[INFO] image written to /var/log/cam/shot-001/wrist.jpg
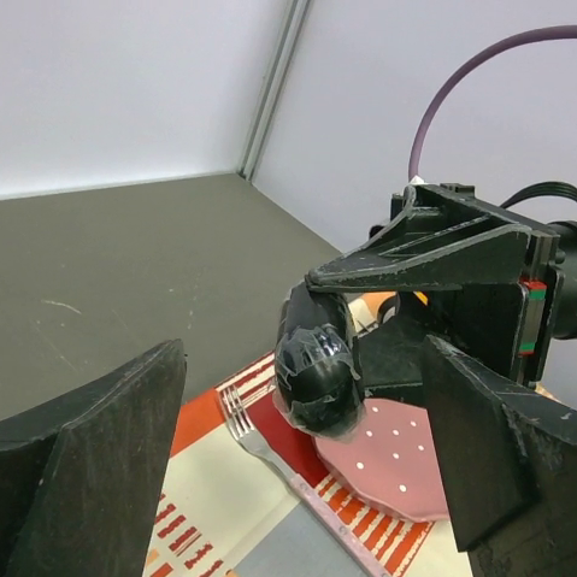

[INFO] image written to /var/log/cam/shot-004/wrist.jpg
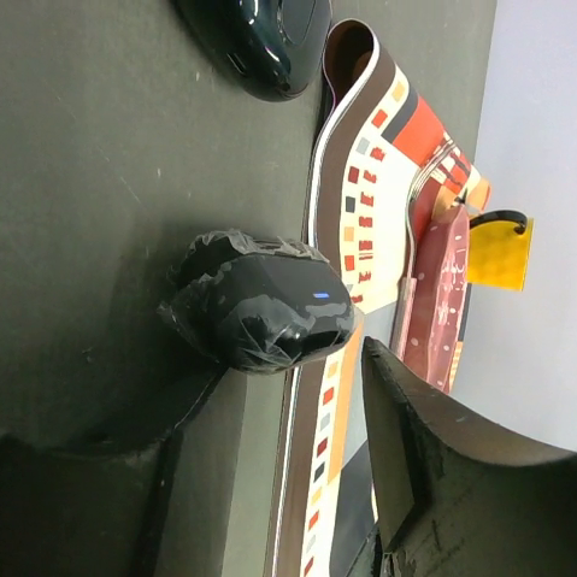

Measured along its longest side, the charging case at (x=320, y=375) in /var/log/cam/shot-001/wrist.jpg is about 4.8 centimeters.
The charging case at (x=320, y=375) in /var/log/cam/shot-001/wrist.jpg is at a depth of 13.5 centimeters.
